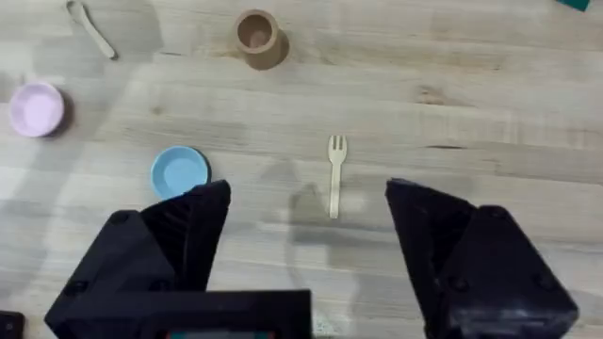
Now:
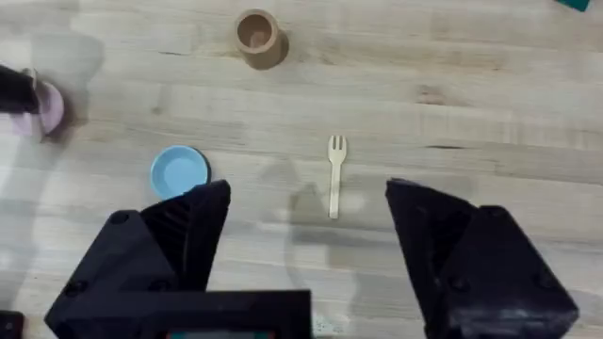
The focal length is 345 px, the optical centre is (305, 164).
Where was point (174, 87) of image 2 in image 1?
[174, 87]
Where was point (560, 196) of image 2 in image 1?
[560, 196]
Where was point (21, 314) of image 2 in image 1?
[21, 315]
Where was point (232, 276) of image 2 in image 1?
[233, 276]
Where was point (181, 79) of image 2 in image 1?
[181, 79]
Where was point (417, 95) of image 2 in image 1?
[417, 95]
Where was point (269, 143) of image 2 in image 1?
[270, 143]
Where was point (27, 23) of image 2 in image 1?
[27, 23]
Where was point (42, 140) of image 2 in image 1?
[41, 141]
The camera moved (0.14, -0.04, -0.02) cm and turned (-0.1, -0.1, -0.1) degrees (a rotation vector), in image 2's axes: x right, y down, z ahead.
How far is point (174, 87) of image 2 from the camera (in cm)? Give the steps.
In image 1: (174, 87)
Lens distortion: small
Corrected for the turn = (174, 87) rotated by (0.1, 0.1, 0.1) degrees = (175, 86)
Parallax in x = 175 − 174 = 1 px, too small to triangulate
Estimated depth ≈ 49.0 cm
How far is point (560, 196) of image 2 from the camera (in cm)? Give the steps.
In image 1: (560, 196)
Lens distortion: small
Corrected for the turn = (560, 196) rotated by (0.1, 0.1, 0.1) degrees = (561, 196)
Parallax in x = 561 − 560 = 1 px, too small to triangulate
Estimated depth ≈ 46.1 cm
